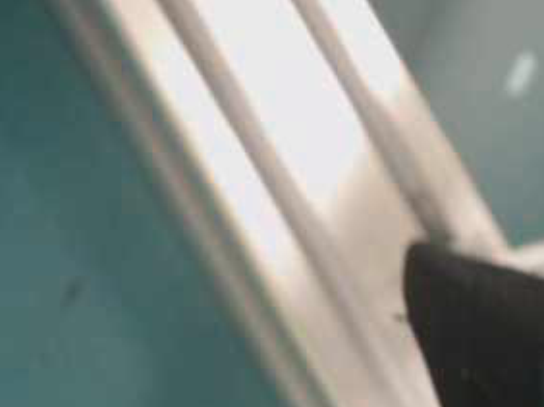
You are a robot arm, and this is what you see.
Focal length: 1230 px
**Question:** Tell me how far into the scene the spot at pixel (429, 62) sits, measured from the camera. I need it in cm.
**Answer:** 33.0 cm

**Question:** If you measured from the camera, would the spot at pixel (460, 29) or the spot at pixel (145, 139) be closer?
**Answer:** The spot at pixel (145, 139)

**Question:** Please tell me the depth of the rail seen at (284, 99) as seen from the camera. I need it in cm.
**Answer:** 27.3 cm

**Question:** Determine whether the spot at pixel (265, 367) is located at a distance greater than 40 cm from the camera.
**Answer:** No

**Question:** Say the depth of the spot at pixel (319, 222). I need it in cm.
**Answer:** 27.1 cm

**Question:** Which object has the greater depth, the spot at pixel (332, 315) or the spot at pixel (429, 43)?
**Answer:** The spot at pixel (429, 43)

